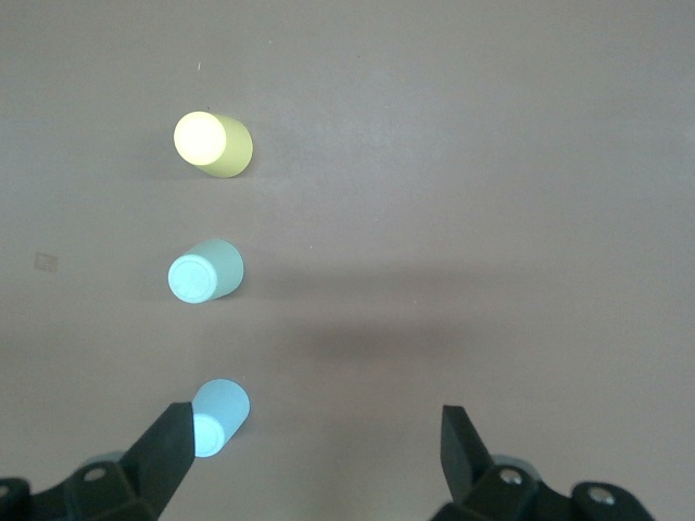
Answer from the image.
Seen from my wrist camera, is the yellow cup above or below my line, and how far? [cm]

Just 15.4 centimeters up.

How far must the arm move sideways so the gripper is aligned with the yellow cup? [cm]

I'd say 13.2 centimeters to the left.

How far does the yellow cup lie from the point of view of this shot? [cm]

Close to 44.5 centimeters.

